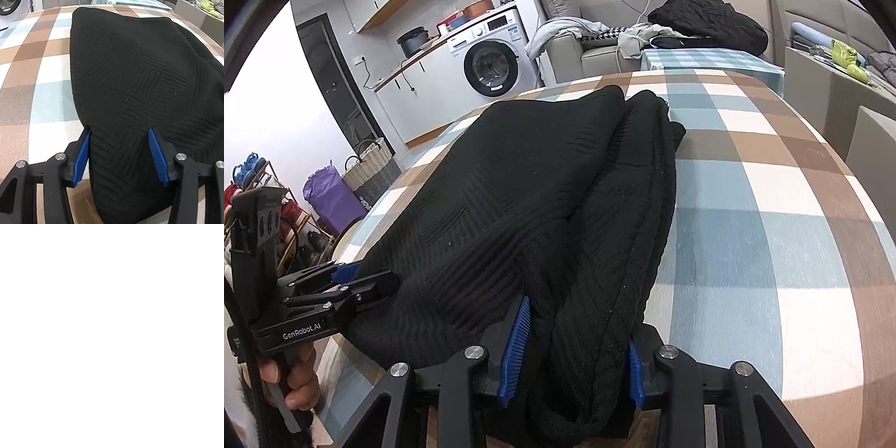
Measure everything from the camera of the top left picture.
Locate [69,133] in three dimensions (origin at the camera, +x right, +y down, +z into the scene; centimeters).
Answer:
(-4.9, 2.6, 15.7)

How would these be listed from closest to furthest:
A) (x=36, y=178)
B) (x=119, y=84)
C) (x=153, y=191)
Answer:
(x=36, y=178) → (x=153, y=191) → (x=119, y=84)

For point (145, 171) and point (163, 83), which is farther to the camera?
point (163, 83)

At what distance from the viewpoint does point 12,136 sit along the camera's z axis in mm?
143

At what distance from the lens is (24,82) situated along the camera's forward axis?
0.625ft

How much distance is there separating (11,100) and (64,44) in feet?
0.52

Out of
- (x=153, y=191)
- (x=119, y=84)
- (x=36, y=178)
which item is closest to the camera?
(x=36, y=178)

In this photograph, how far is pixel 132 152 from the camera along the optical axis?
0.12 meters

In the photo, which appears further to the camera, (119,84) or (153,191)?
(119,84)

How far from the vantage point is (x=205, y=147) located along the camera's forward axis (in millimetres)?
126

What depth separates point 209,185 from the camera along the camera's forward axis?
0.196 ft

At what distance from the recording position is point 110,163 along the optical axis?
0.12 metres

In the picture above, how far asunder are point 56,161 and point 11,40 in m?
0.36

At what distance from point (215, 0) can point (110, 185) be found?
129.52 inches

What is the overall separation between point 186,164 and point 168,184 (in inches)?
0.61

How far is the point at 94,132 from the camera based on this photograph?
0.13 meters

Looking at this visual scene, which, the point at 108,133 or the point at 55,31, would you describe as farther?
the point at 55,31

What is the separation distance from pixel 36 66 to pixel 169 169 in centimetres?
24.7

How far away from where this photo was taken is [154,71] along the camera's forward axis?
0.583ft

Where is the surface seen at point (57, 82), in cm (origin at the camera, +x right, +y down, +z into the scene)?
(-8.2, -4.3, 19.7)

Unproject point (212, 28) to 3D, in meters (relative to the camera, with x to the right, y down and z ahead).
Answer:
(0.720, -0.582, 0.675)

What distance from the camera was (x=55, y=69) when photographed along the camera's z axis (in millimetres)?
212

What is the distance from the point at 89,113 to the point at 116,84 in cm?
5.1
